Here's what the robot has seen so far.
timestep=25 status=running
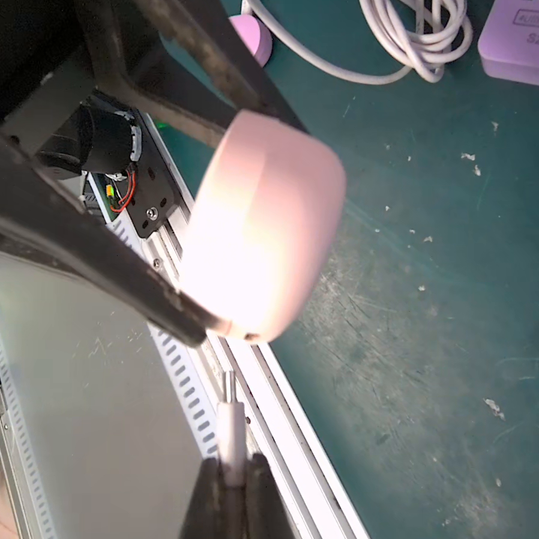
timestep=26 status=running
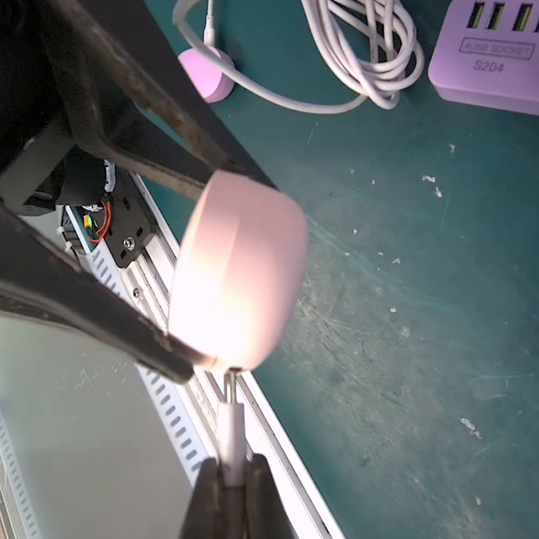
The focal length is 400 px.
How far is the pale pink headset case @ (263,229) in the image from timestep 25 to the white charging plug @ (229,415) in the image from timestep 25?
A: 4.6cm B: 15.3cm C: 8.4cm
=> A
